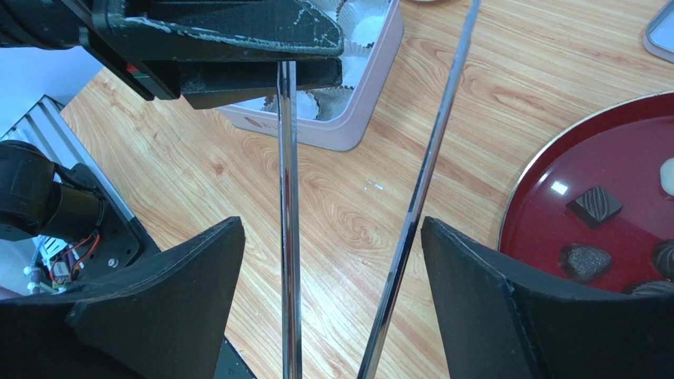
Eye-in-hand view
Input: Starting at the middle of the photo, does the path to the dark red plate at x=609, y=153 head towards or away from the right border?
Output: Towards.
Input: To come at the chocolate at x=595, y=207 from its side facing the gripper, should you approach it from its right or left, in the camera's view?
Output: Left.
